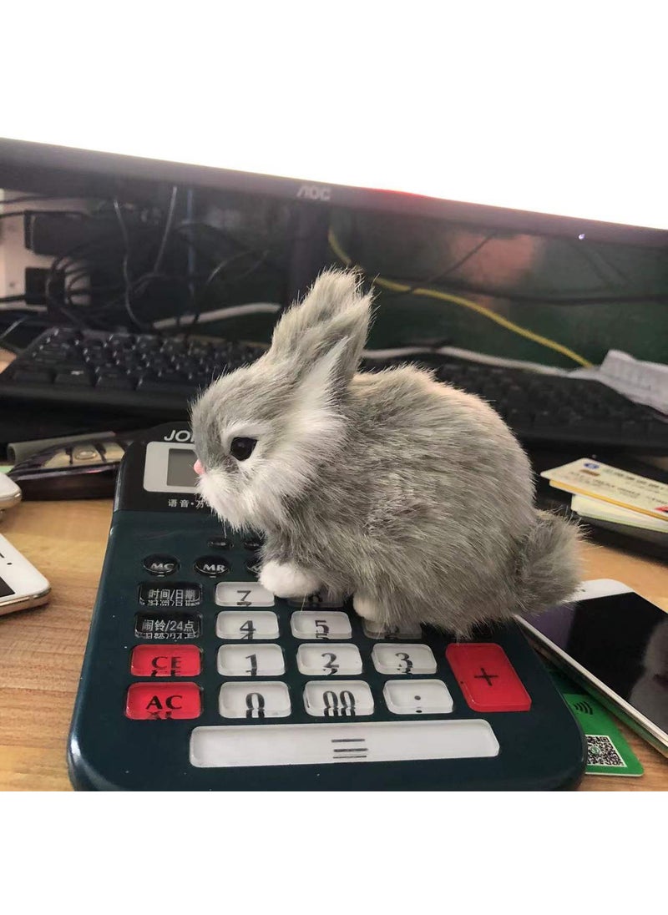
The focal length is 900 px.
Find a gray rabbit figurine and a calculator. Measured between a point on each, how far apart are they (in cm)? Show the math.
Gray rabbit figurine: pixel (376, 478), depth ≈ 28.3 cm
Calculator: pixel (287, 672), depth ≈ 27.7 cm
Difference in the image plane ≈ 6.5 cm
Depth difference = 28.3 - 27.7 = 0.6 cm
Straight-line distance = √(difference in the image plane² + depth difference²) = √(6.5² + 0.6²) = 6.5 cm
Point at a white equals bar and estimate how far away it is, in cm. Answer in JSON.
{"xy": [339, 740], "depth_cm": 25.7}
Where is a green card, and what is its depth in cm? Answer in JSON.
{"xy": [598, 732], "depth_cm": 28.6}
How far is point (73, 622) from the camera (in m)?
0.301
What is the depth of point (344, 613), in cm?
30.7
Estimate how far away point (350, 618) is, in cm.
30.6
